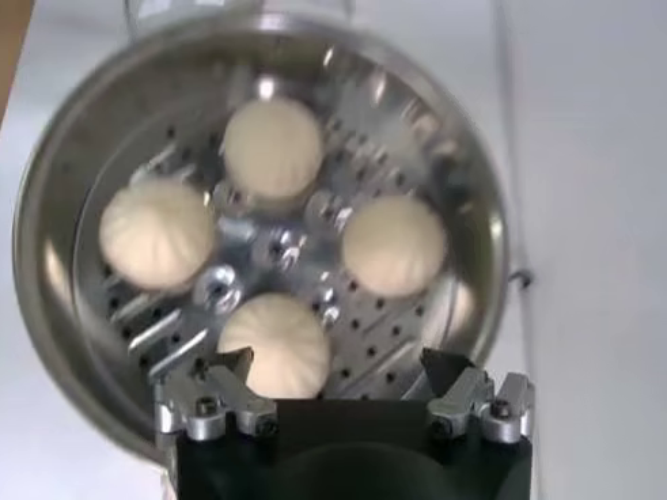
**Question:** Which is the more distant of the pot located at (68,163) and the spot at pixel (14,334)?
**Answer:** the spot at pixel (14,334)

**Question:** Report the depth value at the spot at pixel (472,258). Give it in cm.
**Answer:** 30.5 cm

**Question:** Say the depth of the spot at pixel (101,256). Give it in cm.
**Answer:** 31.0 cm

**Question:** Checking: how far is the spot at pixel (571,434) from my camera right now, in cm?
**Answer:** 48.1 cm

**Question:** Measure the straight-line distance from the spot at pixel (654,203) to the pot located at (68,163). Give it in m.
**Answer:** 0.662 m

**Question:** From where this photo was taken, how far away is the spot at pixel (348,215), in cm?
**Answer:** 35.2 cm

